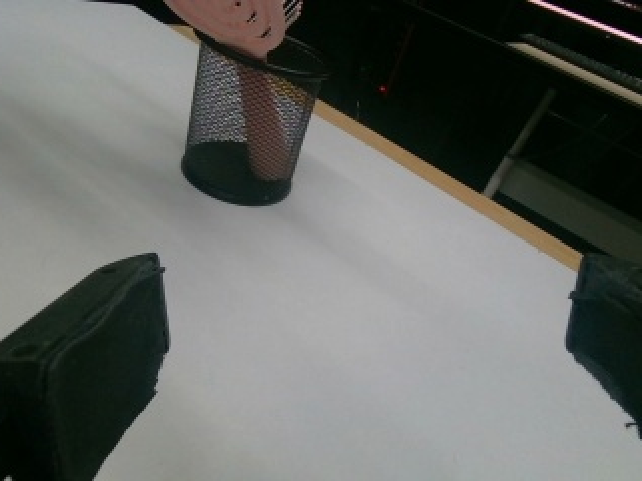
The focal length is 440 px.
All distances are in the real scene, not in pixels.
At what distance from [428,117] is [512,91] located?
0.327m

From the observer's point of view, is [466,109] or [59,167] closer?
[59,167]

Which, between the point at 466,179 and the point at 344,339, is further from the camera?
the point at 466,179

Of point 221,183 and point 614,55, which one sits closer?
point 221,183

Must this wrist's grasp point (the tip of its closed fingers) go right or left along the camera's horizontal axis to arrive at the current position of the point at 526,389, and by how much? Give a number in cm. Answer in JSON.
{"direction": "right", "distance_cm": 10.8}

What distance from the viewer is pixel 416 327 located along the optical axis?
0.260m

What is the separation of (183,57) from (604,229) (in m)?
1.549

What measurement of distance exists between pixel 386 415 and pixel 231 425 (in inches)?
2.86

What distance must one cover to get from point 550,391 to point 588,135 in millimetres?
1551

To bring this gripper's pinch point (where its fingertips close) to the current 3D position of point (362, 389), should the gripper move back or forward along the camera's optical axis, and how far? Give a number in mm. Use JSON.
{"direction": "forward", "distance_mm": 101}

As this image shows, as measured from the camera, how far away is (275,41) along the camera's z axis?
0.227 meters

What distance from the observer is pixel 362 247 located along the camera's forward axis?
31.1 cm

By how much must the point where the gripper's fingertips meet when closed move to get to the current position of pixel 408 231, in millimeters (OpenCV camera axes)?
(59, -16, 236)

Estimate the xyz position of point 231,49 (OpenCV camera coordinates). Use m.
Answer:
(-0.050, -0.108, 0.246)

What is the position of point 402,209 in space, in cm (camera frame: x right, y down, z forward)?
(7.0, -2.7, 37.5)

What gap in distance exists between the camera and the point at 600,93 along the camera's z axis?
97.2cm

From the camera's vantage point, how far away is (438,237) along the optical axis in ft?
1.166

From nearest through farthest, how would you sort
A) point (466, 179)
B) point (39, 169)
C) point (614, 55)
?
point (39, 169) → point (614, 55) → point (466, 179)

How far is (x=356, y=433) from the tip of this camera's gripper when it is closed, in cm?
11.2

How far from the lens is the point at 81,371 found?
0.201 ft

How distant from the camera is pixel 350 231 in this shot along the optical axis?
1.054ft

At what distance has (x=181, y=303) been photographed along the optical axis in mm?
220

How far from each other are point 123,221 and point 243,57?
11.7 centimetres

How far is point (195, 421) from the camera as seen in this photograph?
0.575ft

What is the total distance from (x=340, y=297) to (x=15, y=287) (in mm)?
163

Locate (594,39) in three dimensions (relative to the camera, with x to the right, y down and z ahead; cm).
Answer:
(83.7, -61.6, 130.3)

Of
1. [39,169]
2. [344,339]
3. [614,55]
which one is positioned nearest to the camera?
[344,339]
